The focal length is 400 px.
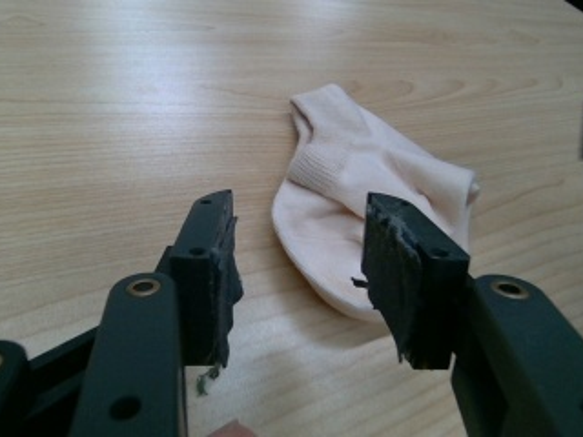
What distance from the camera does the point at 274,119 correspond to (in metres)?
0.196

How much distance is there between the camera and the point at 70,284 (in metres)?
0.115

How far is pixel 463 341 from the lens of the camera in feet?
0.245

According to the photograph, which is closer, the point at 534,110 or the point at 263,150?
the point at 263,150

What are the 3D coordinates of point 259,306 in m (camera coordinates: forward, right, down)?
(0.131, -0.011, 0.029)

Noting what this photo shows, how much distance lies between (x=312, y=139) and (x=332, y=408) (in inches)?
4.18

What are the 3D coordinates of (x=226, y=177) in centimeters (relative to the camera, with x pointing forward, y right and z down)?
(16.2, -2.7, -1.7)

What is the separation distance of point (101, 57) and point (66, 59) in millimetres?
16

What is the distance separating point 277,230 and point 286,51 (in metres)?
0.147

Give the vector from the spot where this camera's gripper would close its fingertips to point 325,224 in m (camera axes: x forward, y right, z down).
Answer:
(0.040, 0.012, -0.005)

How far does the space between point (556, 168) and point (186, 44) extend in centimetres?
22.9

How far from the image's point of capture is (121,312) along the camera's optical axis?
0.062 m

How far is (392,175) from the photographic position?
0.166 m

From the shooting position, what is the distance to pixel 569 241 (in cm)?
20.6

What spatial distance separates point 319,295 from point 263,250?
2.6 cm

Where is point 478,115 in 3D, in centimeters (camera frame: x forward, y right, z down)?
(26.3, 11.9, -6.6)

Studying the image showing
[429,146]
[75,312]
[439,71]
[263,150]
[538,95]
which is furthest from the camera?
[538,95]

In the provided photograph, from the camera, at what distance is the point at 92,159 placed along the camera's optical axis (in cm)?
14.7

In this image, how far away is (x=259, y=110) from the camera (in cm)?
19.8

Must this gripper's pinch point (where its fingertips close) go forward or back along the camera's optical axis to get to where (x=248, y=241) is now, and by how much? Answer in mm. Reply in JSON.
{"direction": "forward", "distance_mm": 32}

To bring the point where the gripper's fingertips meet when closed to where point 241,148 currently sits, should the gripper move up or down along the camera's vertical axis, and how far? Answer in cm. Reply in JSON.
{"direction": "up", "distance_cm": 3.9}

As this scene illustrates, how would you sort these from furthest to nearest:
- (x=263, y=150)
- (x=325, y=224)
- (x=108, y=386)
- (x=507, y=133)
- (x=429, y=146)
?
(x=507, y=133)
(x=429, y=146)
(x=263, y=150)
(x=325, y=224)
(x=108, y=386)

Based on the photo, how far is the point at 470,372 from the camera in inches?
2.82

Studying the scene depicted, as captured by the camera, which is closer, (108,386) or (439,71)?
(108,386)

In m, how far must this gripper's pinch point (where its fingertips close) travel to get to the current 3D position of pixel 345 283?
0.036

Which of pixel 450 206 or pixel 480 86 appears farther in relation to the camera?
pixel 480 86

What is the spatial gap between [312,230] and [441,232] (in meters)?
0.070
